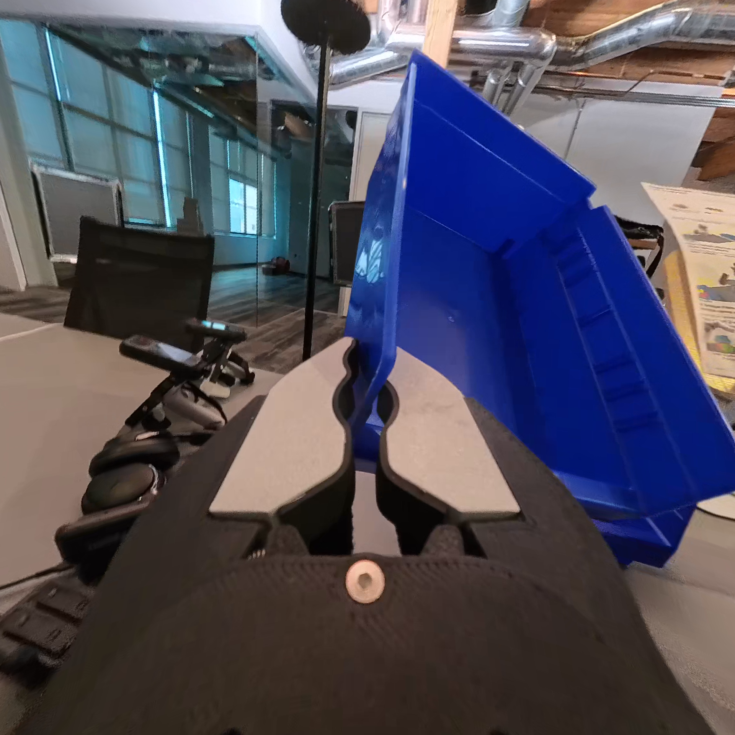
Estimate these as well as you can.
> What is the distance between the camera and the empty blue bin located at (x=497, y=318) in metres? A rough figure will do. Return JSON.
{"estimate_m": 0.3}
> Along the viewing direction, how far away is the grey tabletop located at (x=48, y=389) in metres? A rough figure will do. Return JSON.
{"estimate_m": 0.6}
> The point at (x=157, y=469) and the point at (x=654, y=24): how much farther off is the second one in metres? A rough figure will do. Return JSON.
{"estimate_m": 1.8}
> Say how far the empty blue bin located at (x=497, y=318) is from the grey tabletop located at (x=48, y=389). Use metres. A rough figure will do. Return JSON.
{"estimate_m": 0.8}
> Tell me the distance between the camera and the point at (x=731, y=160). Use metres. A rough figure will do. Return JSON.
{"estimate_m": 5.0}
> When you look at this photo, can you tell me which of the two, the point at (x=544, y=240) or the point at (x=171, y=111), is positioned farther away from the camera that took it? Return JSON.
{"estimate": "point at (x=171, y=111)"}
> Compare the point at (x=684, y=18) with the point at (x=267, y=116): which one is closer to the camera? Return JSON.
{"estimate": "point at (x=684, y=18)"}
